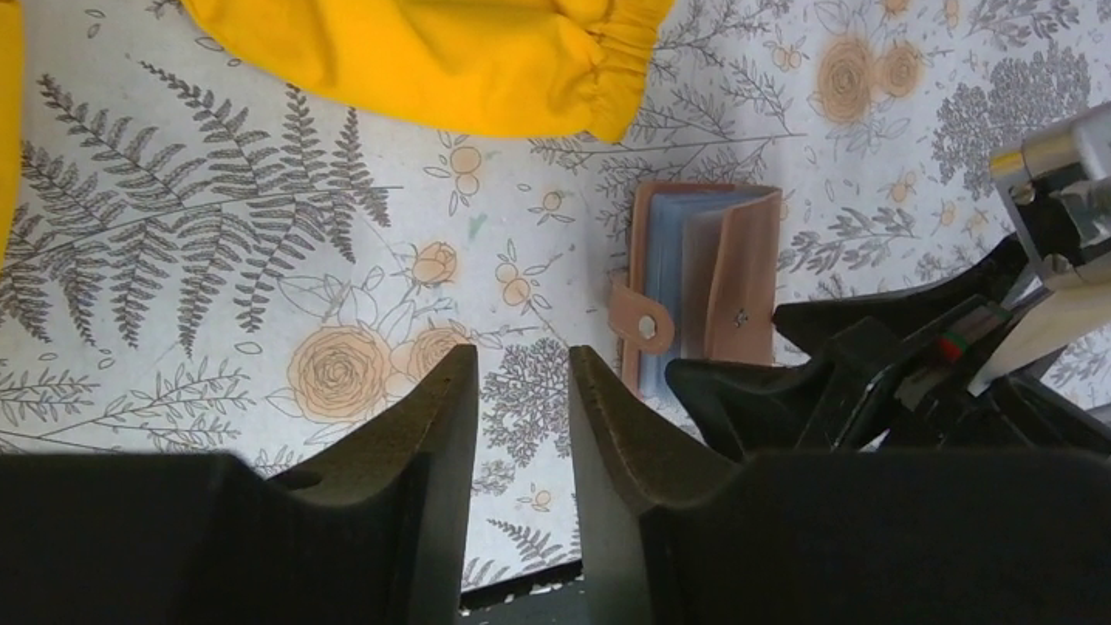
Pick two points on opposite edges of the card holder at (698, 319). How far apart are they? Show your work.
Physical size ≈ 7.2 cm
Edge pixels: (611, 285), (773, 294)
Size in the image = sqrt((773 - 611)^2 + (294 - 285)^2) = 162 px
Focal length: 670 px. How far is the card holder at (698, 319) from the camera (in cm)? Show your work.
Distance = focal length * physical size / size in the image = 670 * 7.2 / 162 = 29.8 cm
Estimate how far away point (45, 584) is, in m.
0.030
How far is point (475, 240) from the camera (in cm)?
27.8
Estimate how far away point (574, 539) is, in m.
0.326
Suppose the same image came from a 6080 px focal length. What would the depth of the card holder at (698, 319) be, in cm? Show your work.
Distance = focal length * physical size / size in the image = 6080 * 7.2 / 162 = 270.2 cm
